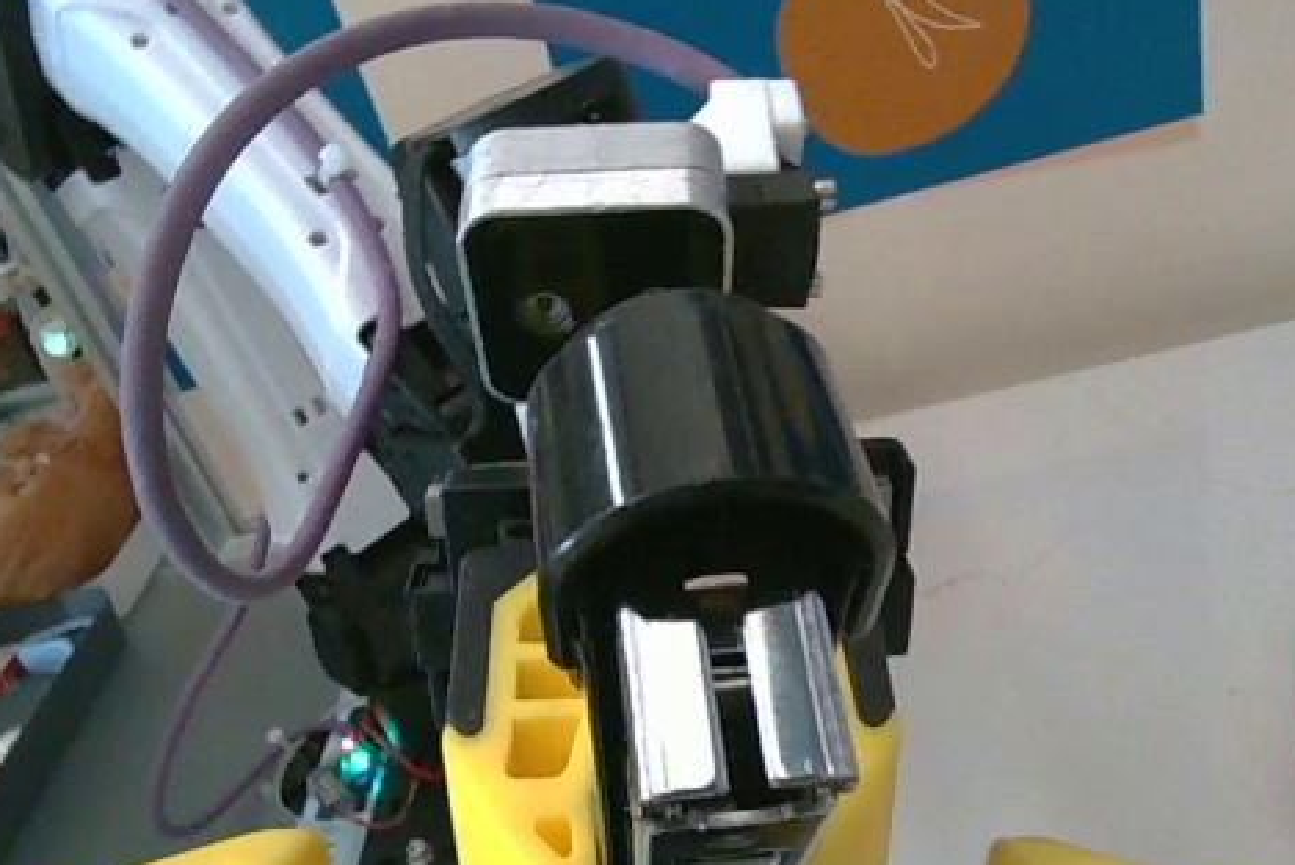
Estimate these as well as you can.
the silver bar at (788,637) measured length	0.7 inches
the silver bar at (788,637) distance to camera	4.3 inches
